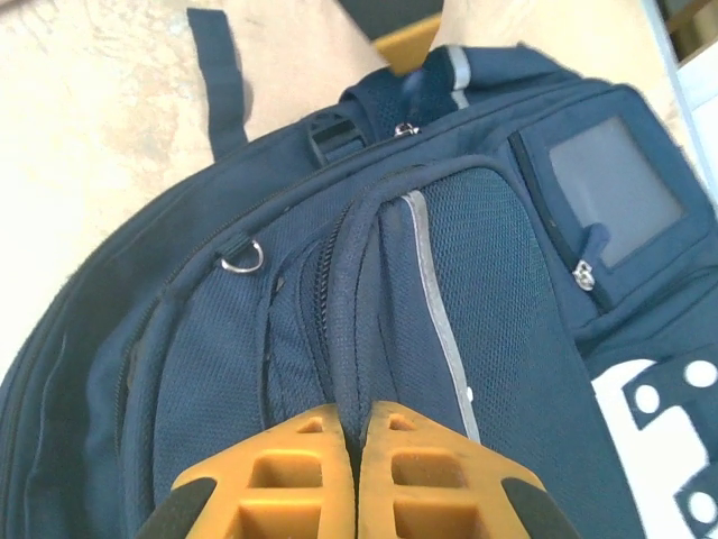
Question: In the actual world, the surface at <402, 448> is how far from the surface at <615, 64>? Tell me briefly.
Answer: About 0.495 meters, straight-line.

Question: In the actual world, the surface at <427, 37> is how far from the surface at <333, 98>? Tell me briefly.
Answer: About 0.141 meters, straight-line.

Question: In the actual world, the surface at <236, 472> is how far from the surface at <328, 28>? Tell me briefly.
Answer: About 0.347 meters, straight-line.

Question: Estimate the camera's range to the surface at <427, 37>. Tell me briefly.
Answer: Roughly 0.185 meters from the viewpoint.

